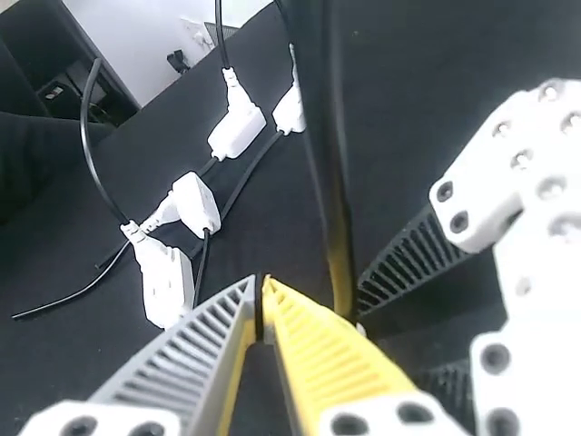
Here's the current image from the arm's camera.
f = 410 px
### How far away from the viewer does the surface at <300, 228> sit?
approximately 267 millimeters

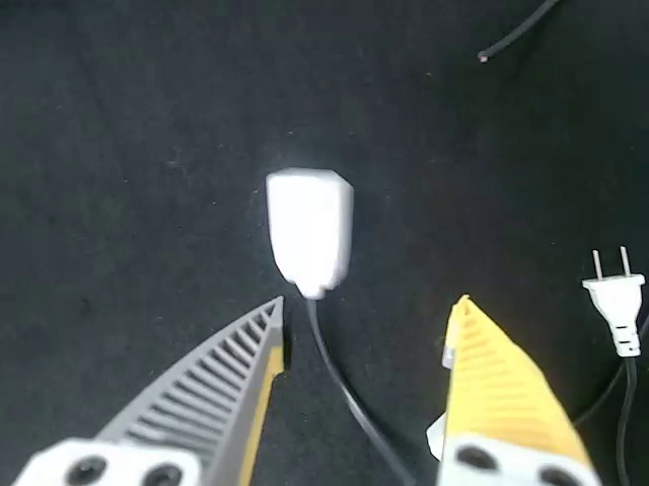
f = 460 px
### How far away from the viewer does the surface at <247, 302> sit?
approximately 251 millimeters

